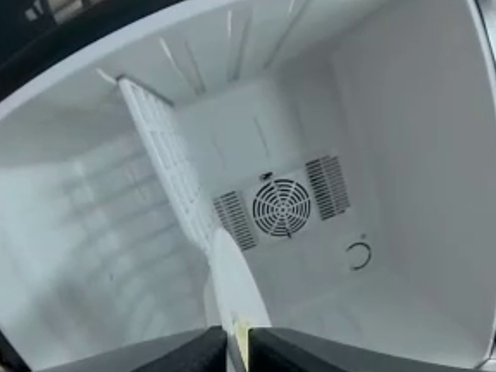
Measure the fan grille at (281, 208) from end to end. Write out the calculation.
Actual size ≈ 8.1 cm
Edges: (281, 178), (281, 236)
Size in the image = 236 − 178 = 58 px
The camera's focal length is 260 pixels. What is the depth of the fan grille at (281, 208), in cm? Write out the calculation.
Depth = focal length × actual size ÷ size in the image = 260 × 8.1 ÷ 58 = 36.3 cm
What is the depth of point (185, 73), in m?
0.191
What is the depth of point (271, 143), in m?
0.328
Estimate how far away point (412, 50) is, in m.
0.170
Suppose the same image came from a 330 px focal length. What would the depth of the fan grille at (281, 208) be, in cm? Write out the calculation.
Depth = focal length × actual size ÷ size in the image = 330 × 8.1 ÷ 58 = 46.1 cm
